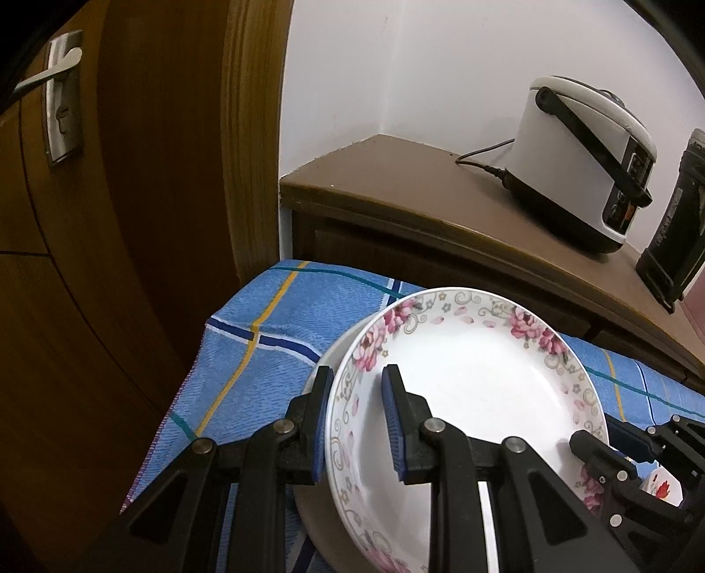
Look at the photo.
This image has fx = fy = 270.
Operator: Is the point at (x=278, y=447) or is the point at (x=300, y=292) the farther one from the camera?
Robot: The point at (x=300, y=292)
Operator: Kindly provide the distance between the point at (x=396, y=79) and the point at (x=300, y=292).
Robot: ~0.513 meters
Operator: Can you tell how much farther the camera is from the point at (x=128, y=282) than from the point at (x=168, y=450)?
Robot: ~0.157 meters
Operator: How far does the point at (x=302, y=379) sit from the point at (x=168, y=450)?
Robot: ~0.095 meters
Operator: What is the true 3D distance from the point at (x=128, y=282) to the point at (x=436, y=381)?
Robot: ~0.381 meters
